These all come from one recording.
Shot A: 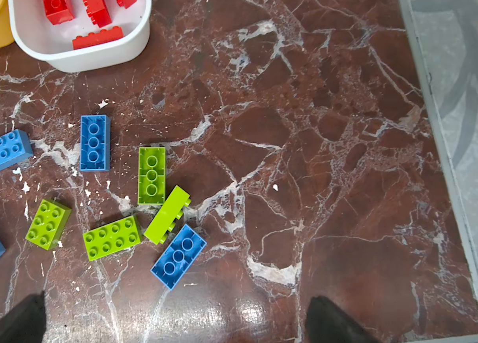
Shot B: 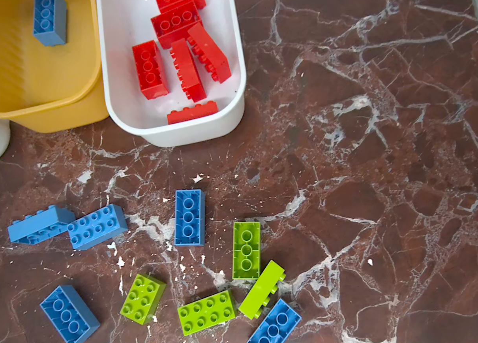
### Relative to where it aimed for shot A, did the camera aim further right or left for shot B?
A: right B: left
B

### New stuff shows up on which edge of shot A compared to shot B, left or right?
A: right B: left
A

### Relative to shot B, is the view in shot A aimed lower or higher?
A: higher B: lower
B

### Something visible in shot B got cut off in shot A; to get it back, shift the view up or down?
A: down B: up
B

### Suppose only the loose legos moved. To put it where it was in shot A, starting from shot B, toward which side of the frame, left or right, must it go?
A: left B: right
A

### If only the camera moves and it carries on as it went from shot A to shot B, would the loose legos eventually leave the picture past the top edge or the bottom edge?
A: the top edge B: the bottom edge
B

